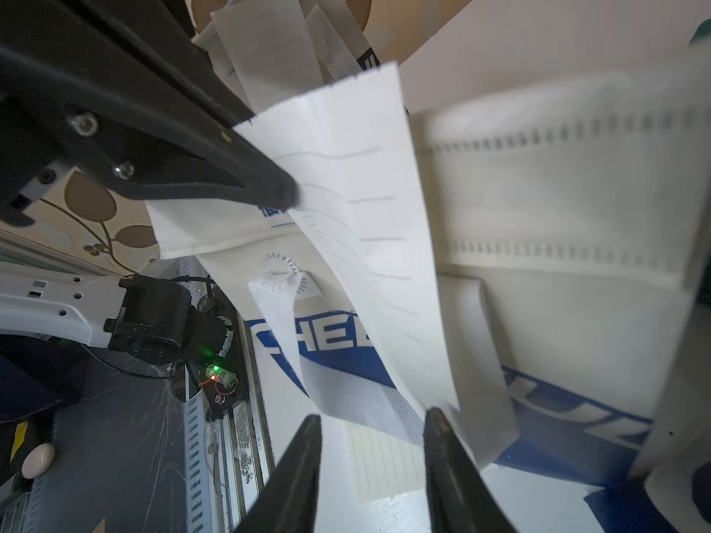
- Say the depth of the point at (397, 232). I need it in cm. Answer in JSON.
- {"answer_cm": 7.5}
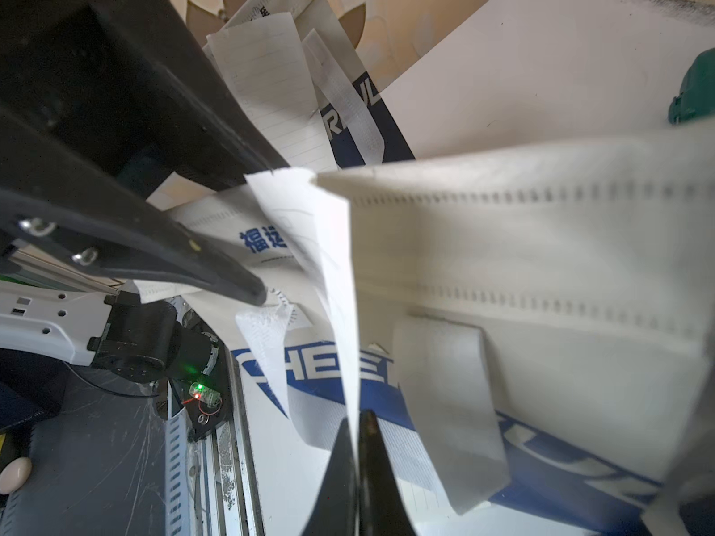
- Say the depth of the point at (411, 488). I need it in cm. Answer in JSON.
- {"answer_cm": 27.1}
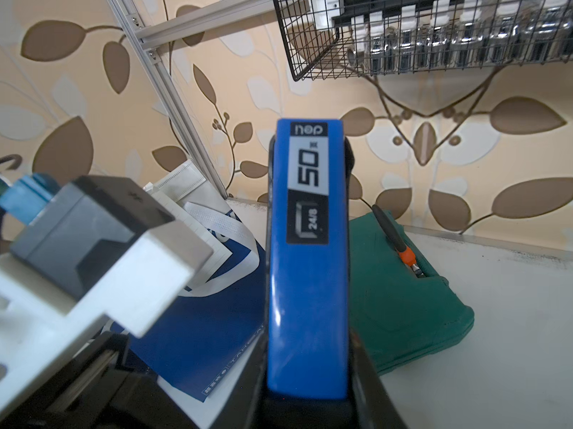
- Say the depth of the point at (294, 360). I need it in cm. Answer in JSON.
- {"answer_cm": 7.0}
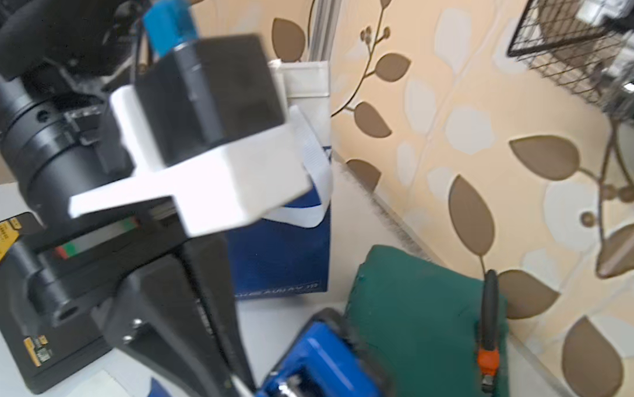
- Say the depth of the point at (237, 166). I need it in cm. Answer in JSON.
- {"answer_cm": 11.2}
